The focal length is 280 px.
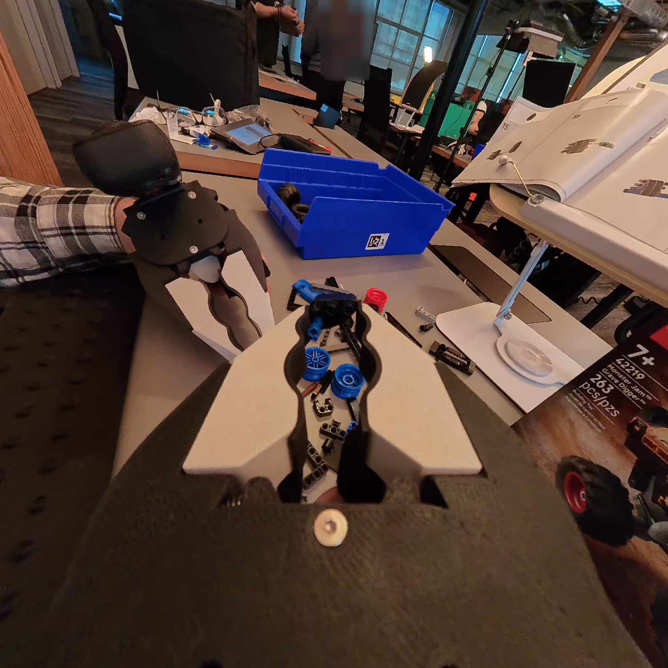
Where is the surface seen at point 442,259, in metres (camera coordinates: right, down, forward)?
(0.227, -0.158, 0.589)

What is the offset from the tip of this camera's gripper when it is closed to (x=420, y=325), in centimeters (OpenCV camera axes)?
(12.2, 0.2, 24.3)

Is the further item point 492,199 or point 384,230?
point 384,230

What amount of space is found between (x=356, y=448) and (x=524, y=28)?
2491mm

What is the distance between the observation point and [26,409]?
191mm

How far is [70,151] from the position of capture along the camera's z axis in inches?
87.97

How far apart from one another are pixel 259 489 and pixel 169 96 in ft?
4.16

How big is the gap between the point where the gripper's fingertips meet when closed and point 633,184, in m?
0.33

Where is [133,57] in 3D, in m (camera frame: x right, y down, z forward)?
(-0.607, -0.836, 0.847)

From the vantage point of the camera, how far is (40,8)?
130.90 inches

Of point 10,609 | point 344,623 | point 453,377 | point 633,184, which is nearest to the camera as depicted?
point 344,623

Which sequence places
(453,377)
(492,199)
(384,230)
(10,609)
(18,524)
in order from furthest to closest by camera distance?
1. (384,230)
2. (492,199)
3. (18,524)
4. (10,609)
5. (453,377)

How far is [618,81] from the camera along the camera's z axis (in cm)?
31.1

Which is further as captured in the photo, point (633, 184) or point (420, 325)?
point (420, 325)

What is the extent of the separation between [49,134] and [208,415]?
3824mm

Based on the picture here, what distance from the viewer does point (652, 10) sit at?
443.6cm

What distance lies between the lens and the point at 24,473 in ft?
0.54

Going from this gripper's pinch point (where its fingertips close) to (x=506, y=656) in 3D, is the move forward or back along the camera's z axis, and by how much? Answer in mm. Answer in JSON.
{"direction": "back", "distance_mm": 115}

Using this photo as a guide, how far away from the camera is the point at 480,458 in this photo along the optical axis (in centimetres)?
6.5

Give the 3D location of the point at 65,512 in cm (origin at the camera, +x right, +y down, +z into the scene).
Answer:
(-15.2, 10.1, 15.9)

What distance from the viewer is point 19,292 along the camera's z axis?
25.8 centimetres

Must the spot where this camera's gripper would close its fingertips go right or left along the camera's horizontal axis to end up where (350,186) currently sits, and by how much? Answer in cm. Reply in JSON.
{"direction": "right", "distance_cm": 3.4}

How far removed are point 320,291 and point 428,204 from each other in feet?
0.82

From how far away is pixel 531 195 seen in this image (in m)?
0.29

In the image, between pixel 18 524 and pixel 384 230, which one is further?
pixel 384 230

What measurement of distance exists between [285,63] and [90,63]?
10.254ft

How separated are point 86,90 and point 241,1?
2999mm
